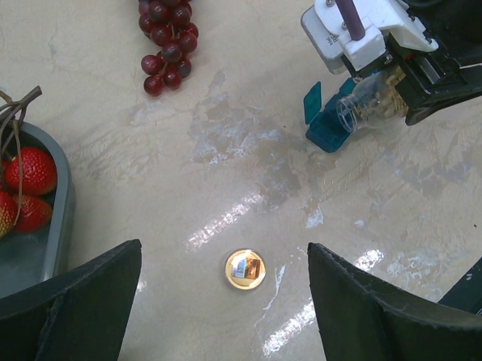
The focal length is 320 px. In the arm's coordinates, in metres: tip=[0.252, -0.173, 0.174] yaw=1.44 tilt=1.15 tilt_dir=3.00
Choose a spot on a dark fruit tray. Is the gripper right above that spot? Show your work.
Dark fruit tray: pixel (20, 261)
Spot straight below the gripper: (222, 273)
Error right in the picture: about -0.186 m
Error up in the picture: about 0.009 m
Picture right, in the arm's axes = (cos(yaw), sin(yaw)) = (cos(1.44), sin(1.44)) = (0.130, 0.991)
Picture up, in the arm's axes = (-sin(yaw), cos(yaw)) = (-0.991, 0.130)
Move = error right * picture right + error up * picture up = -0.186 * (0.130, 0.991) + 0.009 * (-0.991, 0.130) = (-0.033, -0.183) m
Goal = tip + move = (0.252, -0.173) + (-0.033, -0.183) = (0.219, -0.356) m
Distance to move = sqrt((-0.033)^2 + (-0.183)^2) = 0.186 m
Lined up (within 0.02 m)? 0.186 >= 0.02, so no
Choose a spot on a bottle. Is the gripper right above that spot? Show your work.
Bottle: pixel (375, 104)
Spot straight below the gripper: (222, 273)
Error right in the picture: about 0.145 m
Error up in the picture: about 0.156 m
Picture right, in the arm's axes = (cos(yaw), sin(yaw)) = (cos(1.44), sin(1.44)) = (0.130, 0.991)
Picture up, in the arm's axes = (-sin(yaw), cos(yaw)) = (-0.991, 0.130)
Move = error right * picture right + error up * picture up = 0.145 * (0.130, 0.991) + 0.156 * (-0.991, 0.130) = (-0.136, 0.164) m
Goal = tip + move = (0.252, -0.173) + (-0.136, 0.164) = (0.116, -0.009) m
Distance to move = sqrt((-0.136)^2 + 0.164^2) = 0.213 m
Lined up (within 0.02 m)? 0.213 >= 0.02, so no
